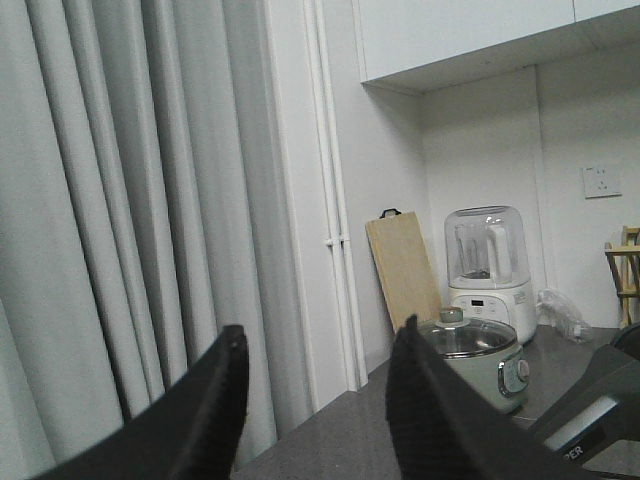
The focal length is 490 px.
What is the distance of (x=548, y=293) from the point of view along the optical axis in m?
1.43

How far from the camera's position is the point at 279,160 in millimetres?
1038

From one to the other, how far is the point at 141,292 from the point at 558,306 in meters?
1.15

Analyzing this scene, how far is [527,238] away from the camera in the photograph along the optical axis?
1468mm

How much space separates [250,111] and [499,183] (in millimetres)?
857

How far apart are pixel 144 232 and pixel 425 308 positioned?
2.859 feet

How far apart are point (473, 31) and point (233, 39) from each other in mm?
583

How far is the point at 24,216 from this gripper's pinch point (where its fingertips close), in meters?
0.66

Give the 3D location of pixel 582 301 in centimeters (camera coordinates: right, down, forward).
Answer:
(73.9, 23.0, 140.4)

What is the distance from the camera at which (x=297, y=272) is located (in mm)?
1052

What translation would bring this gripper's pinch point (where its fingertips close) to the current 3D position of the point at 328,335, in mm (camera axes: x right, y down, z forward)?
(18, 226, 990)

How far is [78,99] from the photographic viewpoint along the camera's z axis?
703mm

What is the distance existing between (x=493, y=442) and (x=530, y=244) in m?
1.51

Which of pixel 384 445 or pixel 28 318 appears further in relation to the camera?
pixel 384 445

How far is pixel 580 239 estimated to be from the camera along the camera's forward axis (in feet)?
4.58

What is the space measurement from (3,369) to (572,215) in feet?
4.50

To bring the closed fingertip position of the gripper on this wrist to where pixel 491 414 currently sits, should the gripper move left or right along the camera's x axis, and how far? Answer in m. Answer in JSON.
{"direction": "right", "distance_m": 0.028}

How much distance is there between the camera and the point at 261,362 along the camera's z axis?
935 millimetres

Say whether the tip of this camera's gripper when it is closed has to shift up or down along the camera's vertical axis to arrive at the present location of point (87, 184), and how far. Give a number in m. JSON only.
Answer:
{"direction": "up", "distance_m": 0.083}

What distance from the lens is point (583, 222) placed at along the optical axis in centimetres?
138.9

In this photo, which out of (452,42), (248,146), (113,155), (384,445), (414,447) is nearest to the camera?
(414,447)

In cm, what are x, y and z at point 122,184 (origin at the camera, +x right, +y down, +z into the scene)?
(-29.6, -5.3, 74.1)

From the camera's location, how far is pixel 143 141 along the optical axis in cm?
77.8

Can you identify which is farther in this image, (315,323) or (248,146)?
(315,323)

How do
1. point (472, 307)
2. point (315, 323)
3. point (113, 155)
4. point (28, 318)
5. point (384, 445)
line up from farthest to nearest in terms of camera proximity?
point (472, 307)
point (315, 323)
point (384, 445)
point (113, 155)
point (28, 318)

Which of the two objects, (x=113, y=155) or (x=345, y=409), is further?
(x=345, y=409)

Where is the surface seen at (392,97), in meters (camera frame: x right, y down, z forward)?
(0.213, -0.363, 1.461)
